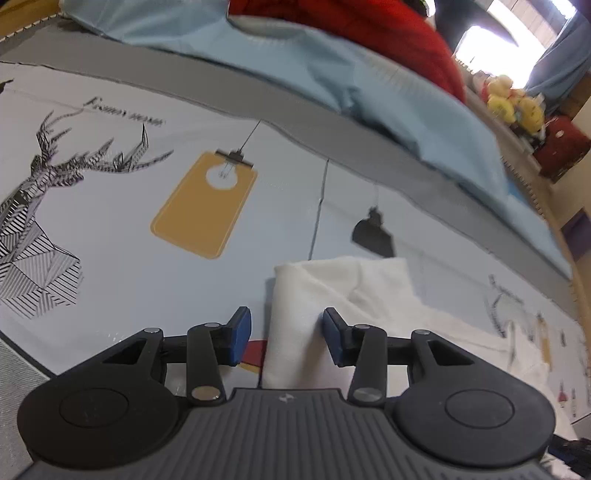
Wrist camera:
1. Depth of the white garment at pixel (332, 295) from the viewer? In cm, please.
19
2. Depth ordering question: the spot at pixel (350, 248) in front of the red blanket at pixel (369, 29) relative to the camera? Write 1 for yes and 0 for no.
1
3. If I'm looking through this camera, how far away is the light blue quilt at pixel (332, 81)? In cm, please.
43
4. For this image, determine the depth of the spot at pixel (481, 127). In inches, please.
17
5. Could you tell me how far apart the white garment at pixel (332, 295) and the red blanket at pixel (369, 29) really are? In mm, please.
508
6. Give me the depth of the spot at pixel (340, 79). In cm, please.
42
